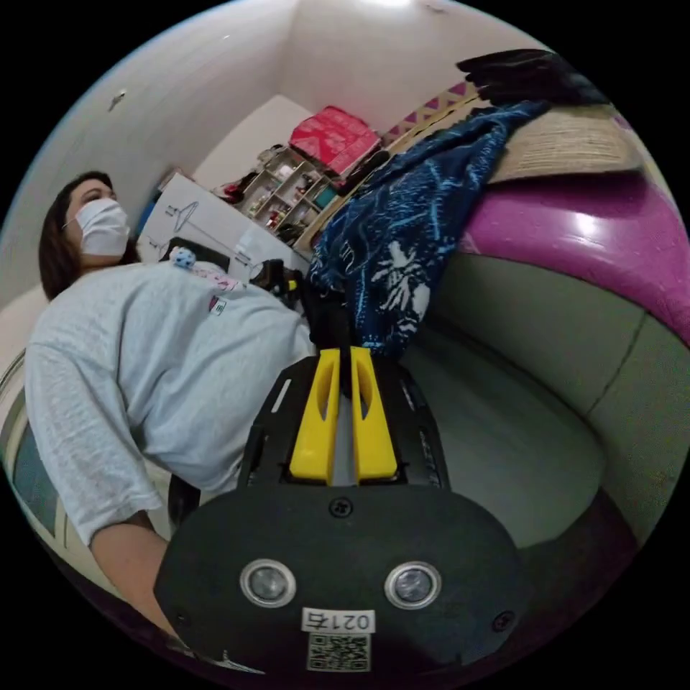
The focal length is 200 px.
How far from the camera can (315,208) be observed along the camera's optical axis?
2.552 metres

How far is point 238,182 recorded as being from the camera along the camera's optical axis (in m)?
2.117

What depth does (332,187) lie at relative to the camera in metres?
2.433

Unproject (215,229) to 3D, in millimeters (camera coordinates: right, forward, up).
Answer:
(-1645, 1980, 1509)

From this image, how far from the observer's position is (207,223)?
74.64 inches

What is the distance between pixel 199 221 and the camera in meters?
1.839

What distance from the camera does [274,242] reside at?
228.8 centimetres

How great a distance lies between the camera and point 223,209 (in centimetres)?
189.0

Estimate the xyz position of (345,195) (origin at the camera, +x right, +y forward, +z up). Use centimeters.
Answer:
(-0.9, 85.1, 77.6)

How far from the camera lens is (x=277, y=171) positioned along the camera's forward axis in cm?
219.8

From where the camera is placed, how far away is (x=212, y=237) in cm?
201.5
